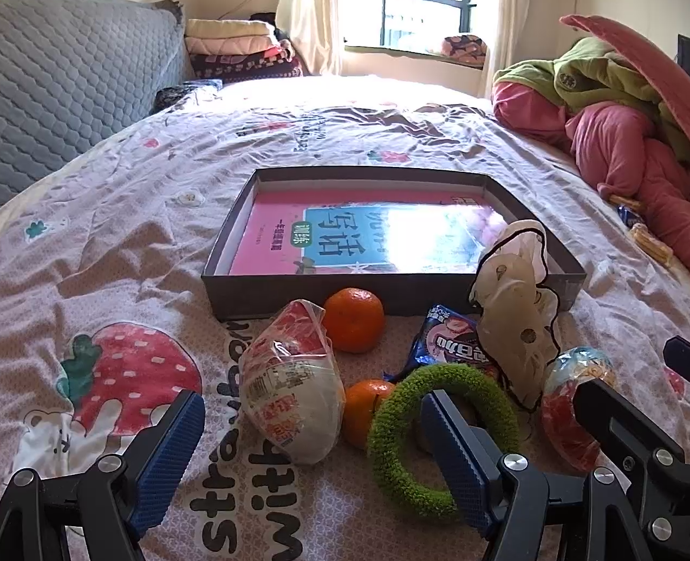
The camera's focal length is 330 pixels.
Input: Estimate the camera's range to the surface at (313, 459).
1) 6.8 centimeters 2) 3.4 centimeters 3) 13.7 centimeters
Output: 3) 13.7 centimeters
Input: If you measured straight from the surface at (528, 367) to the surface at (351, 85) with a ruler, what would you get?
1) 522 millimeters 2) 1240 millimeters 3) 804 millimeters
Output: 2) 1240 millimeters
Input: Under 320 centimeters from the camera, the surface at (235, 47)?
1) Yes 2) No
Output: 1) Yes
